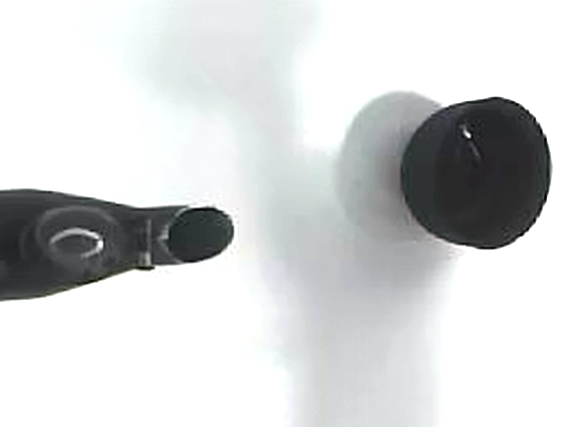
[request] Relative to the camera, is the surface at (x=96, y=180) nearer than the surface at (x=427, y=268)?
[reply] Yes.
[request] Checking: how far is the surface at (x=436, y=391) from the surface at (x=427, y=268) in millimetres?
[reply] Roughly 40 mm.
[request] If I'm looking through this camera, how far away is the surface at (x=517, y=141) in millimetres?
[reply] The surface at (x=517, y=141) sits about 412 mm away.
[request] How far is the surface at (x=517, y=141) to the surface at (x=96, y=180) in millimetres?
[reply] Estimated: 131 mm.
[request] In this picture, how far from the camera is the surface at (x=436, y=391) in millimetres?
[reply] It's 427 mm away.
